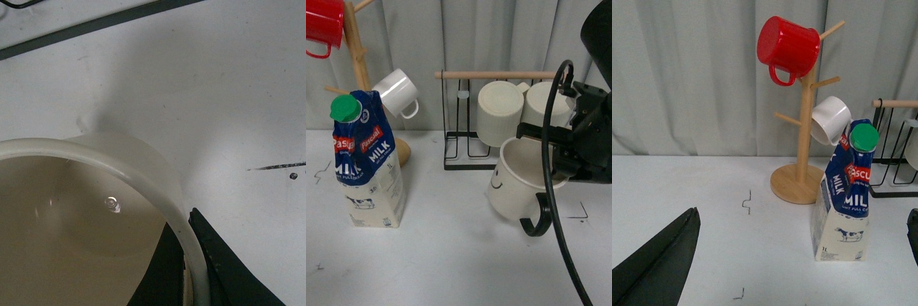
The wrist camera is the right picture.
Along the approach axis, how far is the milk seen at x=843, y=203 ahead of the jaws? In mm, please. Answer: For the fingertips to be even with the milk seen at x=843, y=203, the arm must advance 158 mm.
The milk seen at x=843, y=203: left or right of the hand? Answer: For alignment with the milk seen at x=843, y=203, the direction of travel is right.
